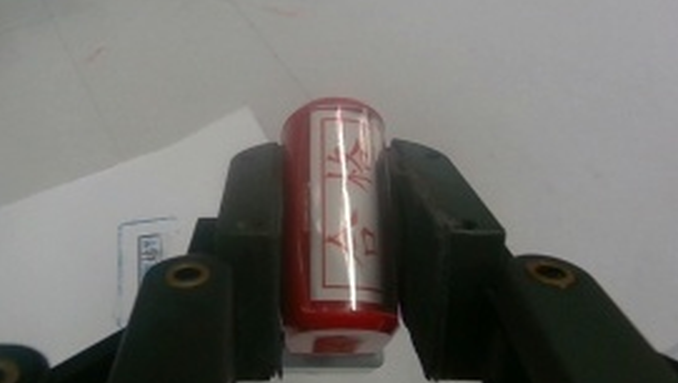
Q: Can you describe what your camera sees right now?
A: My dark gripper jaws are on either side of a small red cylinder with a white label bearing red characters, above a pale surface with a sheet of white paper on it.
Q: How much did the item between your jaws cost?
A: I can't tell from the photo.
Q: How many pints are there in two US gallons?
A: There are 16 US pints in two US gallons.
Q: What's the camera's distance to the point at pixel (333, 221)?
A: Relative to the camera, the point at pixel (333, 221) sits at a depth of 92 mm.
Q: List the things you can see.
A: Gripper jaws, a labelled red cylinder, white paper with blue markings, a pale surface.
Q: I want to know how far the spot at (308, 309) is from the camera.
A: Looking through the camera, the spot at (308, 309) is about 86 mm away.
